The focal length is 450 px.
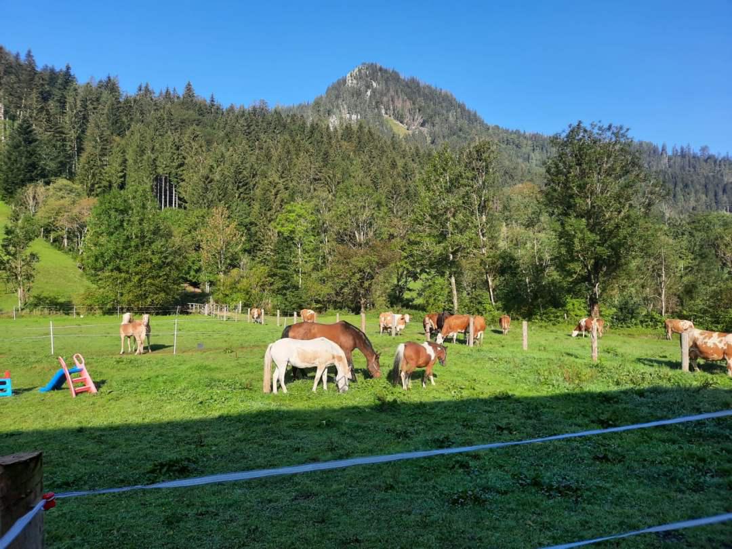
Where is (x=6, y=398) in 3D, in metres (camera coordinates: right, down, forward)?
(-10.17, 3.52, 12.77)

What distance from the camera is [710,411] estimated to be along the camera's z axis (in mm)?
11172

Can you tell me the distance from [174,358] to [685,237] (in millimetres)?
65901

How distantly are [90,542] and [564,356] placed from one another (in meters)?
19.4

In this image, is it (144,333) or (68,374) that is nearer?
(68,374)

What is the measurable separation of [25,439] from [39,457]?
30.3ft

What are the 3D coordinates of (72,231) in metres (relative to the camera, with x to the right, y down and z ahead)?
(-44.99, -6.61, 69.31)

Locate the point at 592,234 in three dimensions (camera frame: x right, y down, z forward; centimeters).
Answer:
(1656, -296, 3309)

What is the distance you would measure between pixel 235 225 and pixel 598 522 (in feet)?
220

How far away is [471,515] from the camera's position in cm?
609

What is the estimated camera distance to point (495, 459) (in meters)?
8.16

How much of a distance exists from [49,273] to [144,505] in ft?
197

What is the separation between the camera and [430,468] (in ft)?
25.5

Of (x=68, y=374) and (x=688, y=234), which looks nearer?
(x=68, y=374)

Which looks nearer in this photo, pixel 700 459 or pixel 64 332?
pixel 700 459

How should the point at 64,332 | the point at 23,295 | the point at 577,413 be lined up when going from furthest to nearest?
the point at 23,295, the point at 64,332, the point at 577,413

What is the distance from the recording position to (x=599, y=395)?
12.7 m

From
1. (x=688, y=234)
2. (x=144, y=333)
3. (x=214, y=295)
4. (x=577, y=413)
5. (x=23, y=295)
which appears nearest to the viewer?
(x=577, y=413)

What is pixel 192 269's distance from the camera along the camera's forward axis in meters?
63.8

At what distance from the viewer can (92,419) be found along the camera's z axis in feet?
35.8

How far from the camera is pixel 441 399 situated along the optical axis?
41.3 ft

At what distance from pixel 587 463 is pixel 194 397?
33.0ft

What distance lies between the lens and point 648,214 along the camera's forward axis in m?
35.2
